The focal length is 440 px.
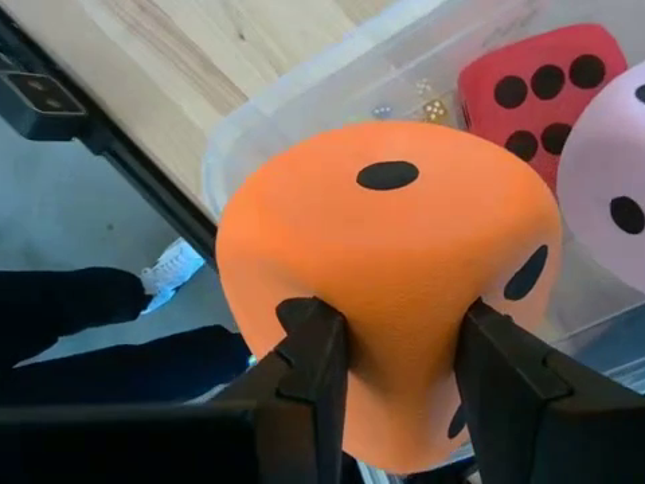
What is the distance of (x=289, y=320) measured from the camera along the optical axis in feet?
0.352

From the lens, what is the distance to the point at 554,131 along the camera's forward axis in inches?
8.57

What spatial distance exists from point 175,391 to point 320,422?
0.817 metres

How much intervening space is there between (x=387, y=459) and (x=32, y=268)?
1660 millimetres

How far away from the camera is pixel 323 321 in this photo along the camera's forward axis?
0.089m

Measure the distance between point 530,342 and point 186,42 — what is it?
1.158 ft

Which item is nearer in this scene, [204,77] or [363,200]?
[363,200]

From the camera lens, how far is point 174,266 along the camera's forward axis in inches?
48.86

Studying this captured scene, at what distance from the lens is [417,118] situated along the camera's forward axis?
1.034 feet

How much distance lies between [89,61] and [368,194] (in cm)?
35.5

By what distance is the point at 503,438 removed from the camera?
0.071m

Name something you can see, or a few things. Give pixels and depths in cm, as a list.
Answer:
- orange die (389, 269): 9.2 cm

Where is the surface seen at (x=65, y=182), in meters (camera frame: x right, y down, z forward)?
(-0.773, -0.180, 1.387)

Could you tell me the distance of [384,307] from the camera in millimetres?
90

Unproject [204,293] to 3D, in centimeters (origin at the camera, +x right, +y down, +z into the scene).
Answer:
(-33.3, 14.8, 128.4)

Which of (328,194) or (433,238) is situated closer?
(433,238)

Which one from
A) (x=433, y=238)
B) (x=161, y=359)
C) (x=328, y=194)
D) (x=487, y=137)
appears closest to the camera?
(x=433, y=238)

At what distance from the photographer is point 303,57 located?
0.327 metres
